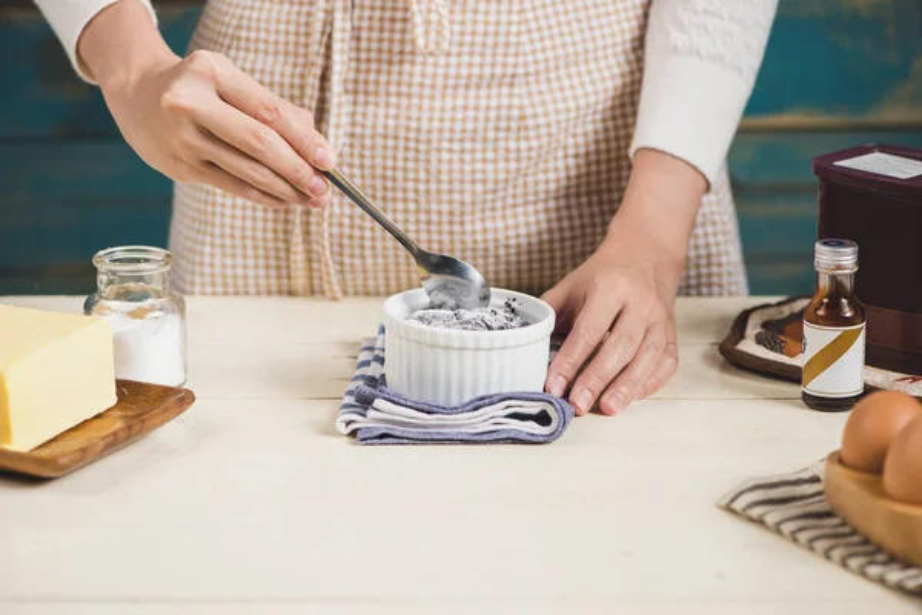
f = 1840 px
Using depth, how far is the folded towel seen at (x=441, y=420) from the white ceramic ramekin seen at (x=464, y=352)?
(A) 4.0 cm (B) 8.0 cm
(A)
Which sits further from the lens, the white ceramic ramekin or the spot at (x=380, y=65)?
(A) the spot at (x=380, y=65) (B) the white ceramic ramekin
(A)
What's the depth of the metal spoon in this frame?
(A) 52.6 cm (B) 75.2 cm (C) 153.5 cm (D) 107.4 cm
(D)
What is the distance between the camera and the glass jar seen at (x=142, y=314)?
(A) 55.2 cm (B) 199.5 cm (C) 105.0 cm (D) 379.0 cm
(C)
